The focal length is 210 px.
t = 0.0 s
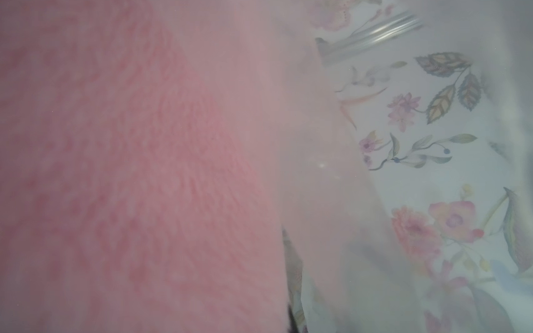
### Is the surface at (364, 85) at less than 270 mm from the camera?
no

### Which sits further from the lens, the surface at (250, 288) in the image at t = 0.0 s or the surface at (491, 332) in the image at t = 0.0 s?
The surface at (491, 332) in the image at t = 0.0 s, it's more distant.

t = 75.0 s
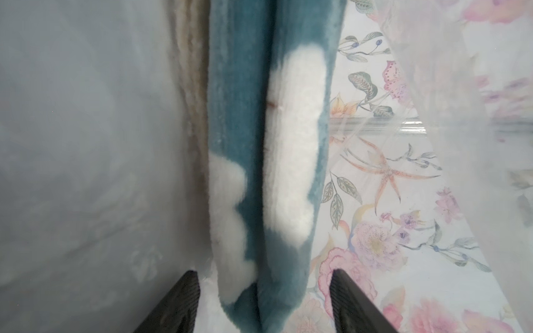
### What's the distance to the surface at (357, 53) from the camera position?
It's 479 mm away.

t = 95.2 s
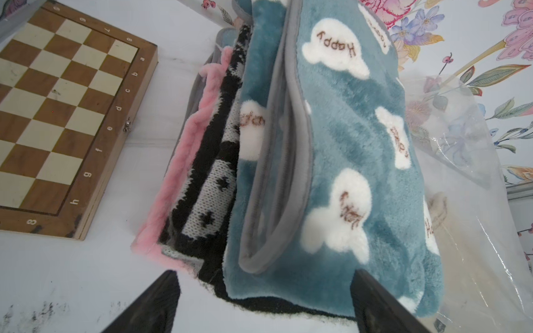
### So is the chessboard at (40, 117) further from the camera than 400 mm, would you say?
no

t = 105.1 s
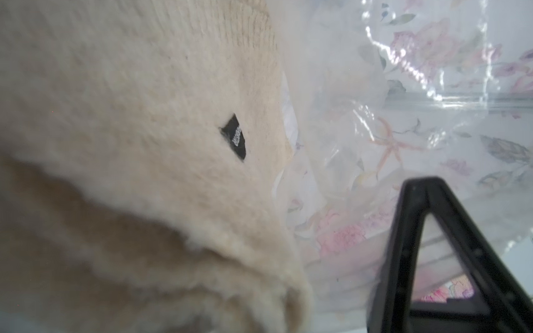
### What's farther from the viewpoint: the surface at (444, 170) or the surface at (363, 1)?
I think the surface at (444, 170).

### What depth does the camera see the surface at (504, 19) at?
The camera is 439 mm from the surface at (504, 19).

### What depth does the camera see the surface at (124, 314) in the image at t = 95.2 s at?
Its depth is about 69 mm.

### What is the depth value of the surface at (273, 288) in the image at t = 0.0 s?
The camera is 67 mm from the surface at (273, 288) in the image at t = 0.0 s.

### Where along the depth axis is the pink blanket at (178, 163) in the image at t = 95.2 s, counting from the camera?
Depth: 223 mm.

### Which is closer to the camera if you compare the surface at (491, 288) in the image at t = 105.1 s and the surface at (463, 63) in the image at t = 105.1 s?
The nearer one is the surface at (491, 288) in the image at t = 105.1 s.

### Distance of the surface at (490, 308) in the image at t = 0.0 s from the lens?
Roughly 426 mm from the viewpoint.

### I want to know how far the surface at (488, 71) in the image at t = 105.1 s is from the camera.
I'd estimate 537 mm.

